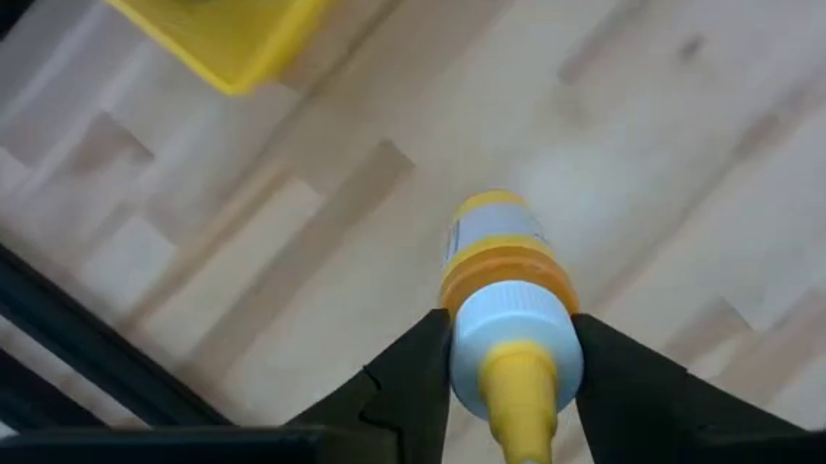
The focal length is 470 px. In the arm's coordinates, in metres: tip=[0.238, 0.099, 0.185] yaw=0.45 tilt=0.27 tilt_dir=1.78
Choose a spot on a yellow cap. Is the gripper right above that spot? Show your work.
Yellow cap: pixel (519, 369)
Spot straight below the gripper: (511, 331)
Gap right in the image ≈ -0.002 m
Gap up in the image ≈ -0.001 m
Image right, in the arm's axes = (cos(yaw), sin(yaw)) = (cos(0.45), sin(0.45)) = (0.900, 0.435)
Image up, in the arm's axes = (-sin(yaw), cos(yaw)) = (-0.435, 0.900)
Move = gap right * image right + gap up * image up = -0.002 * (0.900, 0.435) + (-0.001) * (-0.435, 0.900) = (-0.001, -0.002) m
Goal = tip + move = (0.238, 0.099) + (-0.001, -0.002) = (0.237, 0.097) m
Length of the move = sqrt((-0.001)^2 + (-0.002)^2) = 0.002 m
Lined up (within 0.02 m)? 0.002 < 0.02, so yes
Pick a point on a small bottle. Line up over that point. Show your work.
Small bottle: pixel (507, 290)
Spot straight below the gripper: (511, 331)
Gap right in the image ≈ -0.002 m
Gap up in the image ≈ 0.011 m
Image right, in the arm's axes = (cos(yaw), sin(yaw)) = (cos(0.45), sin(0.45)) = (0.900, 0.435)
Image up, in the arm's axes = (-sin(yaw), cos(yaw)) = (-0.435, 0.900)
Move = gap right * image right + gap up * image up = -0.002 * (0.900, 0.435) + 0.011 * (-0.435, 0.900) = (-0.007, 0.009) m
Goal = tip + move = (0.238, 0.099) + (-0.007, 0.009) = (0.231, 0.108) m
Length of the move = sqrt((-0.007)^2 + 0.009^2) = 0.011 m
Lined up already (within 0.02 m)? 0.011 < 0.02, so yes
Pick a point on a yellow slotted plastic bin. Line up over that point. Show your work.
Yellow slotted plastic bin: pixel (236, 32)
Spot straight below the gripper: (511, 331)
Gap right in the image ≈ -0.125 m
Gap up in the image ≈ 0.125 m
Image right, in the arm's axes = (cos(yaw), sin(yaw)) = (cos(0.45), sin(0.45)) = (0.900, 0.435)
Image up, in the arm's axes = (-sin(yaw), cos(yaw)) = (-0.435, 0.900)
Move = gap right * image right + gap up * image up = -0.125 * (0.900, 0.435) + 0.125 * (-0.435, 0.900) = (-0.167, 0.058) m
Goal = tip + move = (0.238, 0.099) + (-0.167, 0.058) = (0.071, 0.157) m
Length of the move = sqrt((-0.167)^2 + 0.058^2) = 0.177 m
Lined up already (within 0.02 m)? 0.177 >= 0.02, so no
